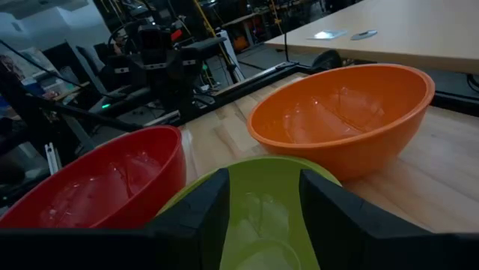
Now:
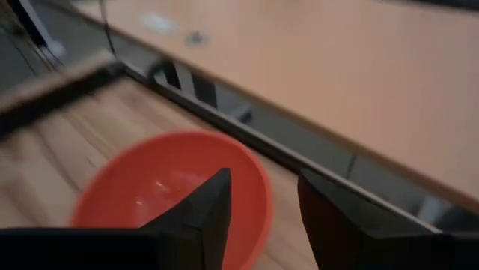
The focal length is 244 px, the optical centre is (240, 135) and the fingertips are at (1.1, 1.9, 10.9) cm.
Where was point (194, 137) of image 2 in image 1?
[348, 70]
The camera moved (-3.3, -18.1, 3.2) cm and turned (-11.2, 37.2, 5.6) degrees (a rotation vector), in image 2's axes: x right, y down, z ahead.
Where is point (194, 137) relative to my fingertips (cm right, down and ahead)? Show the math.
Match in image 1: (348, 70)
Lens distortion: small
With the camera's turn undone = (348, 70) rotated by (11.2, -37.2, -5.6) degrees = (174, 17)
Shift in y = 17 - 137 = -120 px
Pixels from centre = 17 - 135 = -118 px
Depth = (focal length × move down - pixels from centre × move ahead) / shift = (244 × (-18.1) - (-118) × 3.2) / (-120) = (-4416.4 - (-377.6)) / (-120) = -4038.8 / (-120) = 33.7 cm
Right of the camera = (x - centre x) × depth / focal length = (194 - 240) × 33.7 / 244 = -6.4 cm
Down from the camera = (y - centre y) × depth / focal length = (137 - 135) × 33.7 / 244 = 0.3 cm
Offset = (right, down, depth) - fingertips = (-6.4, 0.3, 33.7) - (1.1, 1.9, 10.9) = (-7.5, -1.6, 22.8) cm
Would the fingertips close on that exact spot? no
